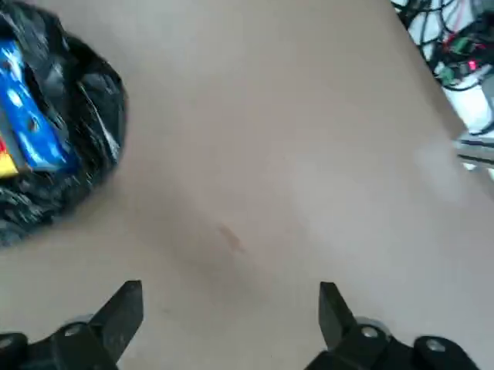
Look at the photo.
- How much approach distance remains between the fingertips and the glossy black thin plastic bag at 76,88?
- Approximately 11.8 inches.
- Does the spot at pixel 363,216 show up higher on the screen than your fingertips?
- Yes.
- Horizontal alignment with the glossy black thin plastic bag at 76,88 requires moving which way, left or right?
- Left, I think.
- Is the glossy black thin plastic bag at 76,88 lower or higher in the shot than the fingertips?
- The glossy black thin plastic bag at 76,88 is higher in the shot.
